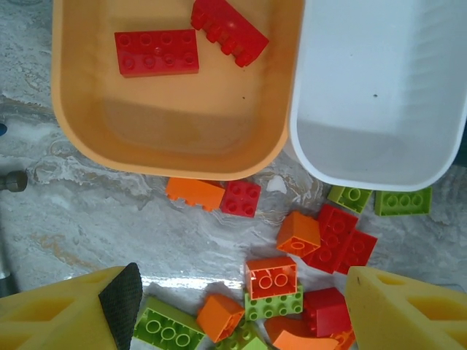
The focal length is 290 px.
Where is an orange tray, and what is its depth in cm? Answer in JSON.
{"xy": [168, 131], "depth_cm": 25.7}
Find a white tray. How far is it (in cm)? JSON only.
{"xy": [379, 109], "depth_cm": 29.7}
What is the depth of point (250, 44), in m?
0.233
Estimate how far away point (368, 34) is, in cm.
28.3
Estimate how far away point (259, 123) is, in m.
0.260
